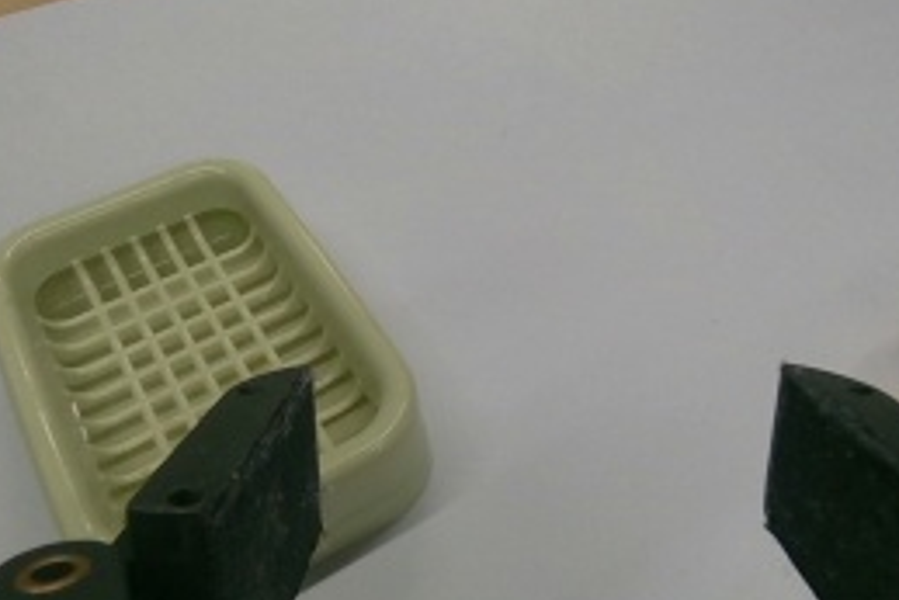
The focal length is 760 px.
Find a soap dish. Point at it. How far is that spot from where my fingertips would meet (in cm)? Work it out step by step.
Where the fingertips would meet: pixel (529, 424), depth ≈ 11.4 cm
Soap dish: pixel (171, 293), depth ≈ 22.1 cm
Ahead = object depth - fingertip depth = 22.1 - 11.4 = 10.7 cm
Right of the fingertips ≈ -9.6 cm
Down from the fingertips ≈ -3.2 cm
Straight-line distance = √(ahead² + right² + down²) = √(10.7² + (-9.6)² + (-3.2)²) = 14.7 cm
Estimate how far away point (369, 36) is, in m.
0.325
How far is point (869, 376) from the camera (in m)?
0.216
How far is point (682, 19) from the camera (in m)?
0.330
